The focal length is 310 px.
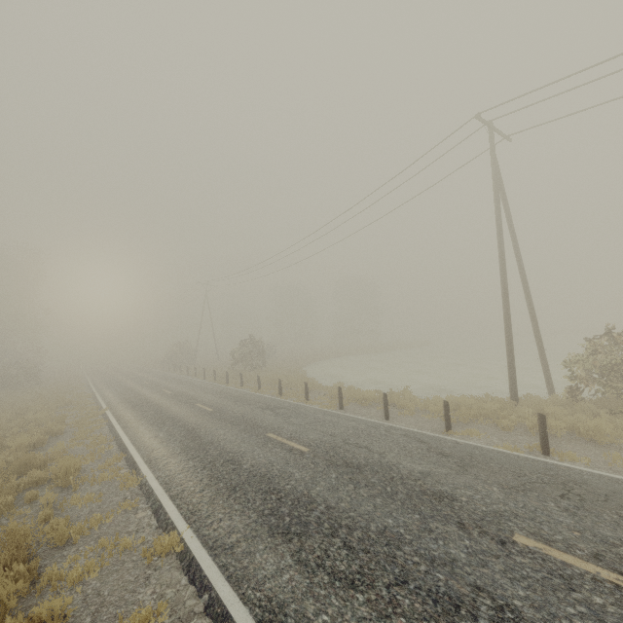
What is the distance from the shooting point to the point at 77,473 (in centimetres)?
823

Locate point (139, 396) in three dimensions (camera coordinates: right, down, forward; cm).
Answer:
(-1107, 549, 2008)

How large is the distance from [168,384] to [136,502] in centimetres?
1945

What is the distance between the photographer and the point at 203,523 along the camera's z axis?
19.2 ft

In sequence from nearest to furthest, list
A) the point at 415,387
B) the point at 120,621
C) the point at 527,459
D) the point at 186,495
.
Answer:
1. the point at 120,621
2. the point at 186,495
3. the point at 527,459
4. the point at 415,387

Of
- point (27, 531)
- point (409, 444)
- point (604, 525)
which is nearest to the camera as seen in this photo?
point (604, 525)

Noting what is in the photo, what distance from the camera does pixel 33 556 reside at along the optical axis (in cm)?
554

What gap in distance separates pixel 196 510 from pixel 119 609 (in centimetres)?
204

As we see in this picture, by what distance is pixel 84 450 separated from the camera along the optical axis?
11.1 meters

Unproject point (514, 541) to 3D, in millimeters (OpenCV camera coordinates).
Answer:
(3006, 3410, 4613)

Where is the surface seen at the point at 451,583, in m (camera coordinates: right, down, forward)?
(1.79, 3.48, 3.98)

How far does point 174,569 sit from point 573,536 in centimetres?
611

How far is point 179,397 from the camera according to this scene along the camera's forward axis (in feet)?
60.7

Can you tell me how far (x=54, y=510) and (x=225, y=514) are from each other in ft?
14.2

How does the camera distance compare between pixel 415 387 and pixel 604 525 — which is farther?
pixel 415 387

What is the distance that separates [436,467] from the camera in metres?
7.19

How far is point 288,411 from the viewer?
13.6 meters

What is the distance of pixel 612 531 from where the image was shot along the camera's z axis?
4707mm

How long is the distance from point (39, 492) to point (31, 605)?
4.74 meters

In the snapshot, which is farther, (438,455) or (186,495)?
(438,455)

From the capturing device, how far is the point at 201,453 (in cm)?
930

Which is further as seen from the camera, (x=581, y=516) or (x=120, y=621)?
(x=581, y=516)
